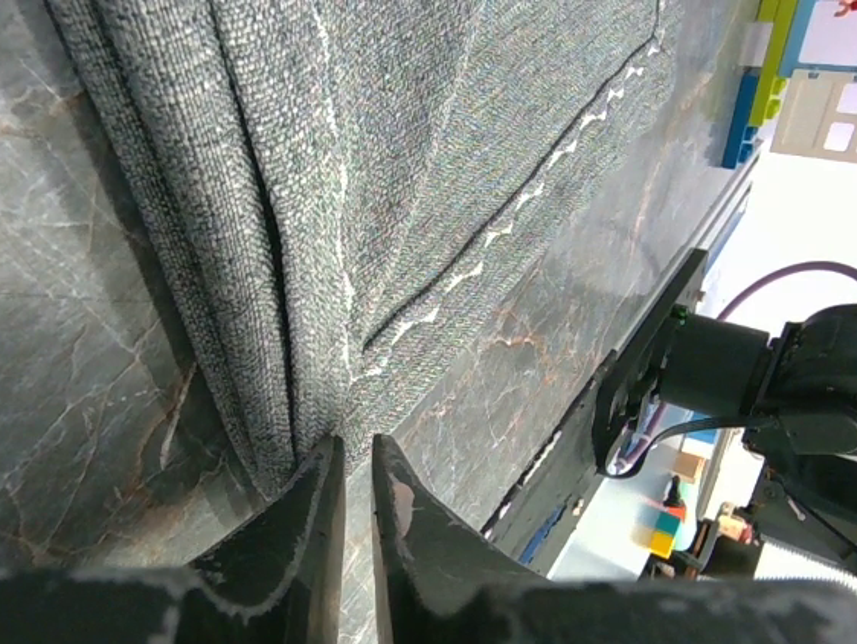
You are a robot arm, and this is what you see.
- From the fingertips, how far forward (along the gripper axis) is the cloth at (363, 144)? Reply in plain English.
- Depth-wise, along the approach, the cloth at (363, 144) lies in front of the fingers by 3.4 centimeters.
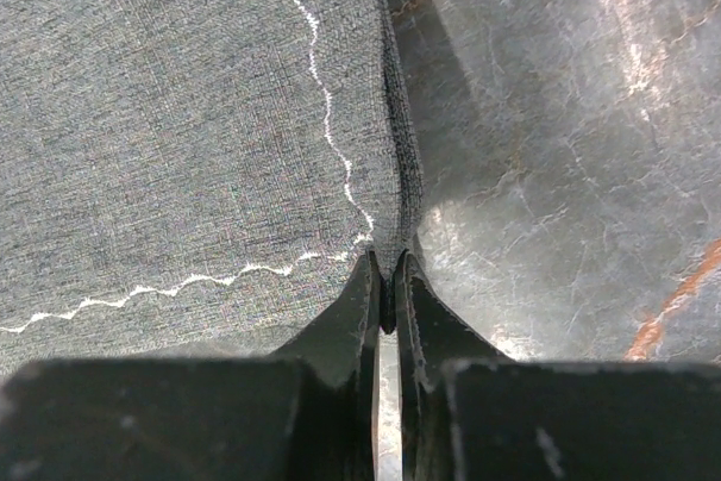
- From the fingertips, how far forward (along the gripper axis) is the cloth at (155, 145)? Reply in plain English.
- Depth-wise, along the approach, the cloth at (155, 145) lies in front of the fingers by 3.7 centimeters.
